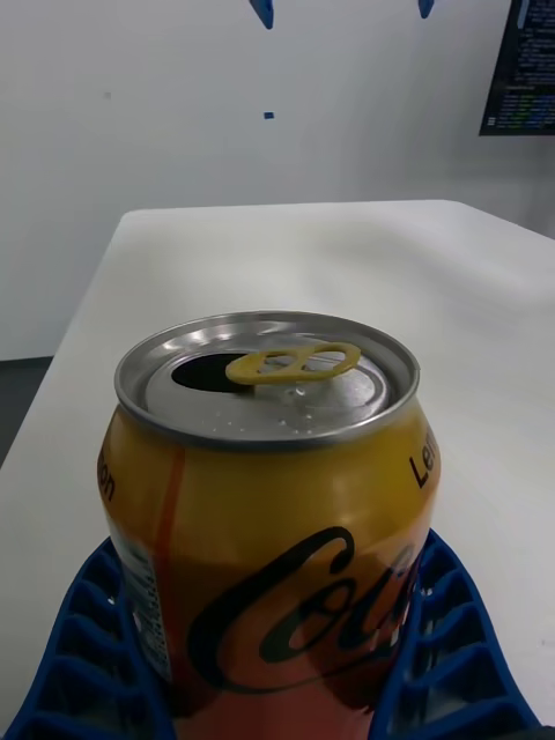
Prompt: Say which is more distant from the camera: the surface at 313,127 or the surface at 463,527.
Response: the surface at 313,127

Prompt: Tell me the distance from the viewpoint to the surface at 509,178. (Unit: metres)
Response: 1.73m

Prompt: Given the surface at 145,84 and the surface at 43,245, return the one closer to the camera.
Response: the surface at 145,84

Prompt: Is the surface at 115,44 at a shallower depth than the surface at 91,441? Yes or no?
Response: no

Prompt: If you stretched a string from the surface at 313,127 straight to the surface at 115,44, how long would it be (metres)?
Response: 0.67m

